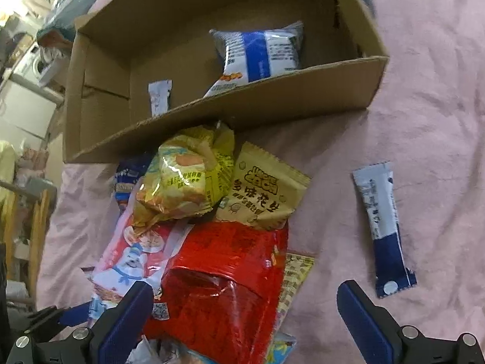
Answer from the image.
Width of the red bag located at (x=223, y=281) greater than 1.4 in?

Yes.

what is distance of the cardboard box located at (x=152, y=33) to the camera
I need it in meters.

0.230 m.

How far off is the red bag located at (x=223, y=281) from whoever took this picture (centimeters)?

12.3 cm.

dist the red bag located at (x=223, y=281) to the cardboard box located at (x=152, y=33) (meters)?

0.317 m.

